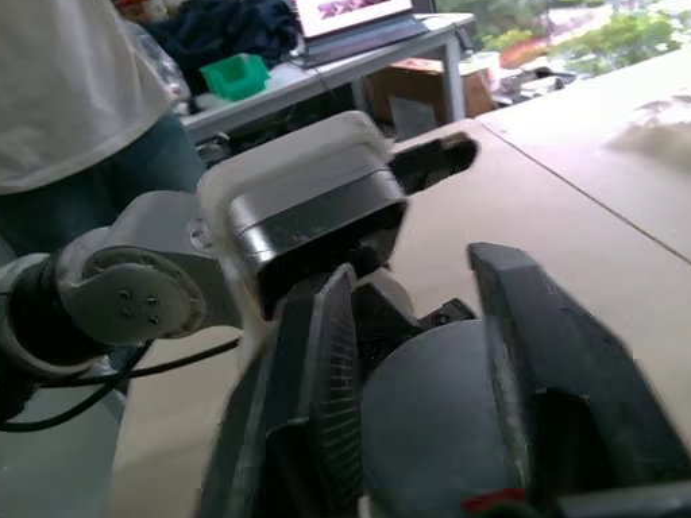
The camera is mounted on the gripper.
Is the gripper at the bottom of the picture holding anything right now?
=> Its black jaws are open, and nothing is clearly gripped between them.
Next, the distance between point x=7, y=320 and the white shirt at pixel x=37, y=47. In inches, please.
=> 33
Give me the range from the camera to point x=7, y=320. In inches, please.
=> 10
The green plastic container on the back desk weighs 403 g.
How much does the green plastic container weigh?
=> 403 g
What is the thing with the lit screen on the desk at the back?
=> A laptop
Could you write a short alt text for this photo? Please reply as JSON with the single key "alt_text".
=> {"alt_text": "A white and black robot arm over a pale tabletop, with a person in a white shirt standing nearby"}
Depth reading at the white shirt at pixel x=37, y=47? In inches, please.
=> 36
